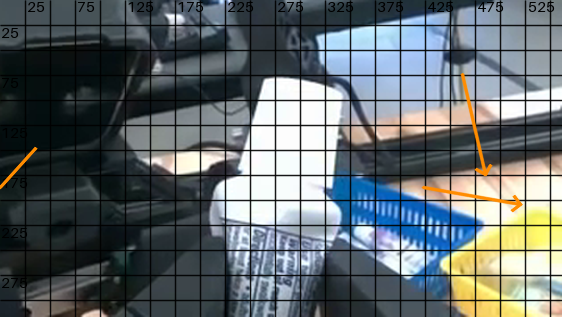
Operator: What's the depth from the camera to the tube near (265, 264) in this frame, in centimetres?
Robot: 9.7
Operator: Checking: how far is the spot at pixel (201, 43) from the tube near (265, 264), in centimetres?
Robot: 93.4
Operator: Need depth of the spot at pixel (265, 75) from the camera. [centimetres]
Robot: 56.6
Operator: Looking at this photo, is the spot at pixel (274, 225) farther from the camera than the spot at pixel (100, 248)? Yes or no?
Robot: no
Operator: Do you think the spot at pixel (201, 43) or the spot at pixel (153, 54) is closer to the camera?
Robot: spot at pixel (153, 54)
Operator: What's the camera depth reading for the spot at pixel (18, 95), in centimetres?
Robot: 13.4
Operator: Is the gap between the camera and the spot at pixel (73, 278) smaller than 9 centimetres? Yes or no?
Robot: no
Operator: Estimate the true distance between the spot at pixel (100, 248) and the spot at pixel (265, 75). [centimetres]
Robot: 42.0
